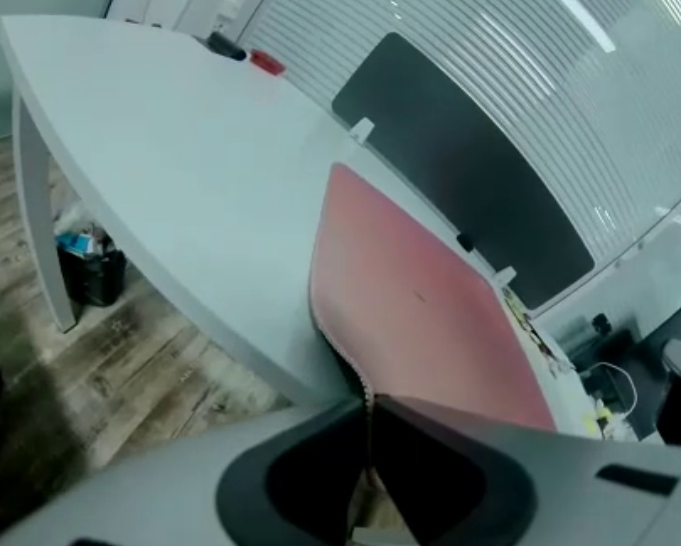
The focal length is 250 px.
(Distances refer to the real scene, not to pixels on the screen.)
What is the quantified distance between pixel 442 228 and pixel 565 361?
519mm

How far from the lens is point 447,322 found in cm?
26.2

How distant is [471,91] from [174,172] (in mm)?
634

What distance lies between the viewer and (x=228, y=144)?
0.729 ft

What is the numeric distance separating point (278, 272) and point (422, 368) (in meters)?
0.126

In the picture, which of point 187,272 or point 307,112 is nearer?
point 187,272

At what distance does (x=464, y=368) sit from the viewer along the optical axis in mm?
221

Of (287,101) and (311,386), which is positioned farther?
(287,101)

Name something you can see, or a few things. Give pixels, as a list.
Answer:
- wood-plank floor (9, 349)

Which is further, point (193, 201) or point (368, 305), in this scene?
point (368, 305)

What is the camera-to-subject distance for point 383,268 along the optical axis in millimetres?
248

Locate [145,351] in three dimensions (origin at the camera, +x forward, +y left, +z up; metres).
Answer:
(0.677, 0.606, -0.238)

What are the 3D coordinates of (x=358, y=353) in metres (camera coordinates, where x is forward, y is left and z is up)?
(0.153, -0.011, -0.050)

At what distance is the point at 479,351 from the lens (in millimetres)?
268

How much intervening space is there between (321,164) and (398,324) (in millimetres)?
245

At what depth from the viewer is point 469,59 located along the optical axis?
0.442 metres

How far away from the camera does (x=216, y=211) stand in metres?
0.162

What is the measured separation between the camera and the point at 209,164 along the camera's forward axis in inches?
7.34
